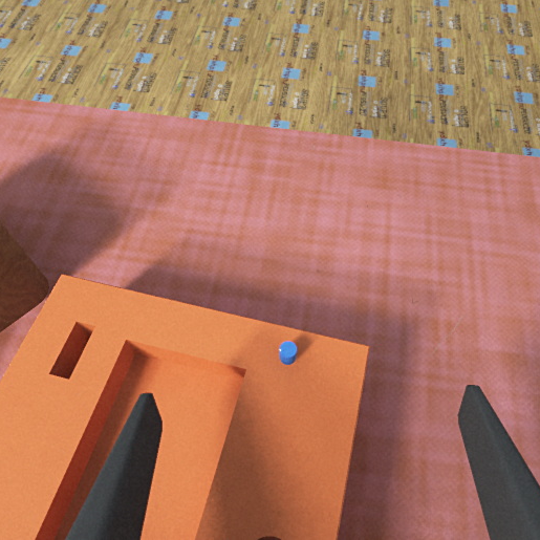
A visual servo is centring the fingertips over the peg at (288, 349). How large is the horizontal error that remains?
22 mm

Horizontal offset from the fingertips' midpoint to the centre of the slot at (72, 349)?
81 mm

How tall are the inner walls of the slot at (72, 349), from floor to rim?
13 mm

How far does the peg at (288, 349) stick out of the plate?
7 mm

